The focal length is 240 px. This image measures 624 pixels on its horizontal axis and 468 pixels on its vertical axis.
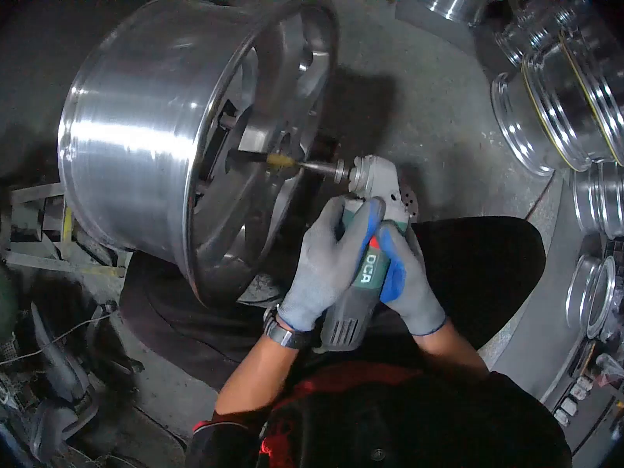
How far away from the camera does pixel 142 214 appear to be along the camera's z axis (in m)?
0.21

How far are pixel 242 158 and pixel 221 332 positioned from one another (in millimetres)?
245

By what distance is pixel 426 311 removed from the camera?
0.28 meters

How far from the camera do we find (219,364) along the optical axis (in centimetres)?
31.4

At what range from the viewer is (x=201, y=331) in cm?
30.1

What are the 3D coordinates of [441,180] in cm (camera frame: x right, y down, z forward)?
(42.8, -18.0, 69.5)

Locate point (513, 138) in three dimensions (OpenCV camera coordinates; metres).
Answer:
(0.805, -0.390, 0.643)

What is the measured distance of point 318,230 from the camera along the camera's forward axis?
0.28m

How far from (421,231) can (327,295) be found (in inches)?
12.31

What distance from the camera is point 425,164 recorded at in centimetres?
69.3

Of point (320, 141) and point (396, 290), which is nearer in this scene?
point (396, 290)

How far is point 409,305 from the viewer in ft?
0.92

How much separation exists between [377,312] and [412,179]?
48.1cm

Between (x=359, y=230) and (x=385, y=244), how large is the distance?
0.103ft

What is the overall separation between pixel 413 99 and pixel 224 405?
0.95 meters

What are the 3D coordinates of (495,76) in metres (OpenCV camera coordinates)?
(0.791, -0.688, 0.626)

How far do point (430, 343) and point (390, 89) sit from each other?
770mm

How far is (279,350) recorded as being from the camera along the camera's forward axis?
0.875ft

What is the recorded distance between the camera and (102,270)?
2.385ft
